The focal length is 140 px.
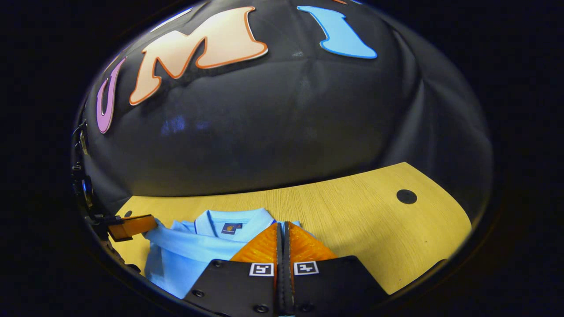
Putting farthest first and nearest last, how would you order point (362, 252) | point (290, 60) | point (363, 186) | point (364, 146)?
point (364, 146), point (363, 186), point (290, 60), point (362, 252)

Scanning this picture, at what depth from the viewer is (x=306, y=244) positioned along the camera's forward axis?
9.4 cm

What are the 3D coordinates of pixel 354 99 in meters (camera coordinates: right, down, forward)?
(0.163, -0.159, 0.256)

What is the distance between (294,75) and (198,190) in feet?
1.261

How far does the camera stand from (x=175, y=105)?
207 mm

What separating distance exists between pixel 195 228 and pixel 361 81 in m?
0.516

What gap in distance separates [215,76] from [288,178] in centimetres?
30.3

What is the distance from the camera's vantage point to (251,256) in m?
0.077

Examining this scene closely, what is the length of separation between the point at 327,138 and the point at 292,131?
0.082m

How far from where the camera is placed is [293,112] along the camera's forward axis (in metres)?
0.258

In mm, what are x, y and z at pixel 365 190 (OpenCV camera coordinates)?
(186, 73, 272)

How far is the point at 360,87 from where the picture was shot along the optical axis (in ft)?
0.792

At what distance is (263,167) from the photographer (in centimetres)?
31.0

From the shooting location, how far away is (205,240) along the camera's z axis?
18.5 centimetres

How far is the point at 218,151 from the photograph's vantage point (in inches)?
10.90

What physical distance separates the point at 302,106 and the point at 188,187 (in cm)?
36.3

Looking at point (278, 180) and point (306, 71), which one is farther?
point (278, 180)

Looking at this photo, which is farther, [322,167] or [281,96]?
[322,167]

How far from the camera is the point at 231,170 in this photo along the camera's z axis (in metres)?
0.304

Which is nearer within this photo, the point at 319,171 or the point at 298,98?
the point at 298,98

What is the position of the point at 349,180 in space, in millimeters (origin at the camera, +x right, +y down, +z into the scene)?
(167, 51, 319)

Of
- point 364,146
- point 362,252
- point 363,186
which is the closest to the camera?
point 362,252

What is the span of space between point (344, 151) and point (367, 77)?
0.223 m
